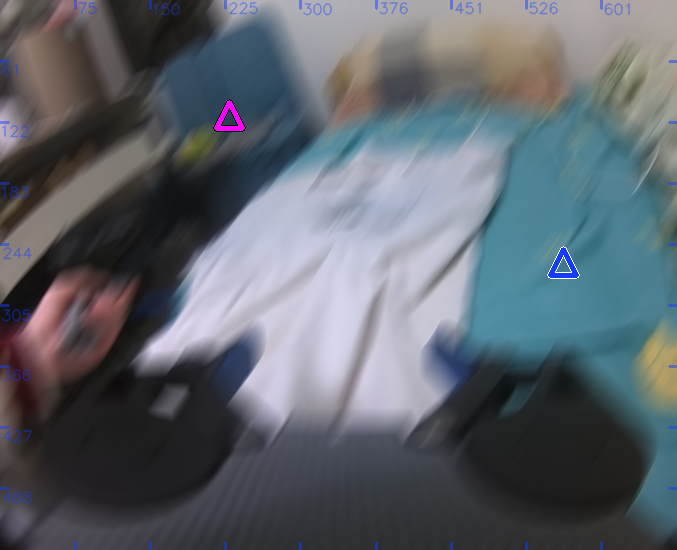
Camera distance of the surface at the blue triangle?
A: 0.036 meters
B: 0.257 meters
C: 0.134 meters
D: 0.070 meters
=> B
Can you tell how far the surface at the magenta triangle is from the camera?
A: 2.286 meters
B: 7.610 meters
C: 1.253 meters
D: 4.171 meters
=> C
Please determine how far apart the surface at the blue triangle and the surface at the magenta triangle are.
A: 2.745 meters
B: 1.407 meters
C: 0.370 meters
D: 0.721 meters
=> B
